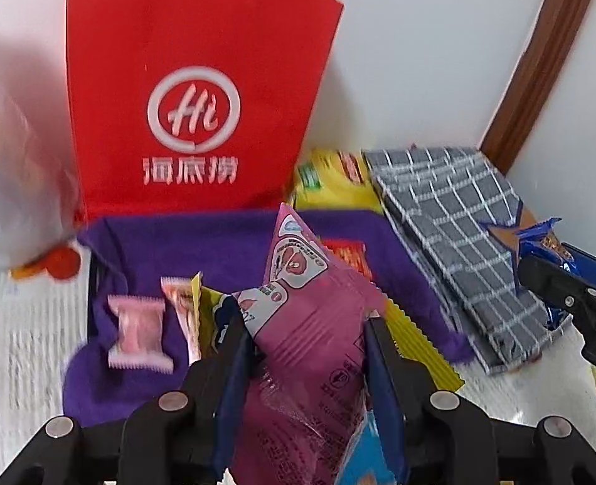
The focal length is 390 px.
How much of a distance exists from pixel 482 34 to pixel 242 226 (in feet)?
1.525

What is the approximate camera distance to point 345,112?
515mm

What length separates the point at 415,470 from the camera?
0.203 ft

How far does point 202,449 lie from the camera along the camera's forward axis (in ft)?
0.219

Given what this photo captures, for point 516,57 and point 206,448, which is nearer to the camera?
point 206,448

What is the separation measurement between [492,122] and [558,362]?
46.0cm

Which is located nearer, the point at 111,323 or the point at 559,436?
the point at 559,436

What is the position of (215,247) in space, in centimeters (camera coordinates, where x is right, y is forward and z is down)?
(-8.8, 40.7, 0.5)

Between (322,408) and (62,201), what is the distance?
368mm

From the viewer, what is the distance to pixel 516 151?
644mm

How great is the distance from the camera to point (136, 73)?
0.271 m

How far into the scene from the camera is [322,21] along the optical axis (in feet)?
0.926

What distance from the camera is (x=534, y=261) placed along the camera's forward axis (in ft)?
0.561

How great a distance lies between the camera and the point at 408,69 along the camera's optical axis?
497mm

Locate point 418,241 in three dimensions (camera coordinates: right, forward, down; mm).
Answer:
(139, 432, 0)

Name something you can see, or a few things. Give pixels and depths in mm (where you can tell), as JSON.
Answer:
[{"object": "red paper bag", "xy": [195, 95], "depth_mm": 306}, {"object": "red sachet", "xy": [349, 256]}, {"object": "magenta snack packet", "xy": [308, 359], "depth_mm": 103}, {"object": "purple towel", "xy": [151, 246], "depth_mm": 382}]

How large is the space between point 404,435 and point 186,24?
29.7cm

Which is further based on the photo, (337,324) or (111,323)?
(111,323)
